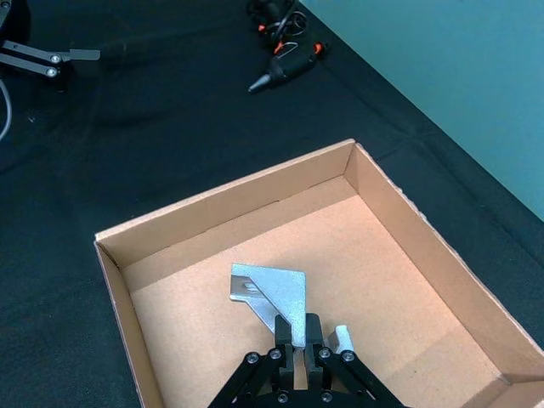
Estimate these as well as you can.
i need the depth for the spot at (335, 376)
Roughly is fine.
Roughly 13 cm.
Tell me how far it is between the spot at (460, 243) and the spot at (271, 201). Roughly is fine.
Around 16 cm, point to point.
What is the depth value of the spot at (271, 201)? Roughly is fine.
It's 27 cm away.
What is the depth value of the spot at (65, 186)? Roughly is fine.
It's 27 cm away.
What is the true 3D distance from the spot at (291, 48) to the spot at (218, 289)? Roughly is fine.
About 27 cm apart.
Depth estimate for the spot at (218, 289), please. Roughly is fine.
23 cm from the camera.
